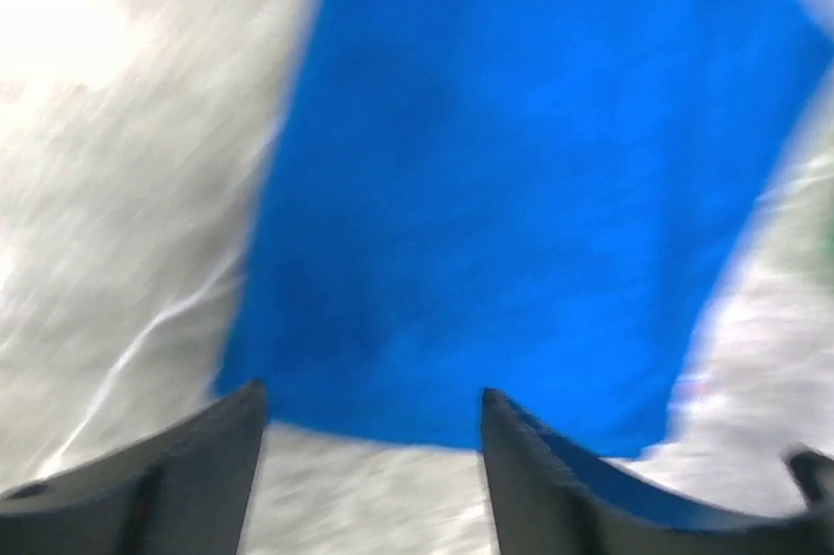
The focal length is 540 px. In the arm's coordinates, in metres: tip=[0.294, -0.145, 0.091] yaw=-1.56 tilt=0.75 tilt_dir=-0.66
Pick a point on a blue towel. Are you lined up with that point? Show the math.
Blue towel: pixel (514, 186)
Going straight down, the gripper lands at: (280, 323)
Error right in the image ≈ 0.110 m
Error up in the image ≈ 0.052 m
Image right, in the arm's axes = (cos(yaw), sin(yaw)) = (cos(-1.56), sin(-1.56)) = (0.011, -1.000)
Image up, in the arm's axes = (-sin(yaw), cos(yaw)) = (1.000, 0.011)
Move = error right * image right + error up * image up = 0.110 * (0.011, -1.000) + 0.052 * (1.000, 0.011) = (0.053, -0.109) m
Target = tip + move = (0.294, -0.145) + (0.053, -0.109) = (0.347, -0.254) m
Distance to move = sqrt(0.053^2 + (-0.109)^2) = 0.121 m
Lined up (within 0.02 m)? 0.121 >= 0.02, so no
